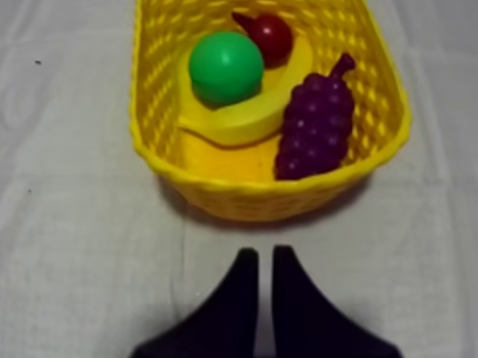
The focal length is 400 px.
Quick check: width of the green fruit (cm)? 6.1 cm
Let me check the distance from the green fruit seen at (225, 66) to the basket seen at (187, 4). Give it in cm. 7.9 cm
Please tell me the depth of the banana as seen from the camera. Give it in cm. 31.3 cm
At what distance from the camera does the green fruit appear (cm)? 30.7 cm
